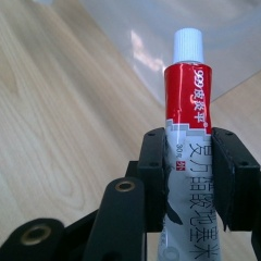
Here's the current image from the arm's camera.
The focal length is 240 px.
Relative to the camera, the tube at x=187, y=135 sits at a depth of 10 cm.
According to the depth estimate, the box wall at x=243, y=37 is 23 cm from the camera.
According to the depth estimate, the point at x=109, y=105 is 21 cm from the camera.
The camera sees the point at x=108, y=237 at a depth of 5 cm.
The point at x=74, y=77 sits 23 cm from the camera.
